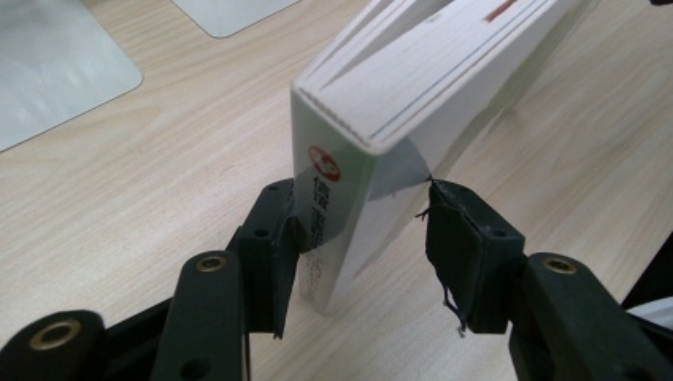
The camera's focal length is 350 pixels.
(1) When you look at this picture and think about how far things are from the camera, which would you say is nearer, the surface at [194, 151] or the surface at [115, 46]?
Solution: The surface at [194, 151], it seems.
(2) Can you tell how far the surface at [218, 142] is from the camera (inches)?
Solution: Close to 7.6 in.
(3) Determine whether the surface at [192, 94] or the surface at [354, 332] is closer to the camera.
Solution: The surface at [354, 332], it seems.
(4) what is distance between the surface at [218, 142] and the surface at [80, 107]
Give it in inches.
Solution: Just about 3.3 in.
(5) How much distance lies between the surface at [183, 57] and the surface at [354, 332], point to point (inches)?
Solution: Approximately 7.7 in.
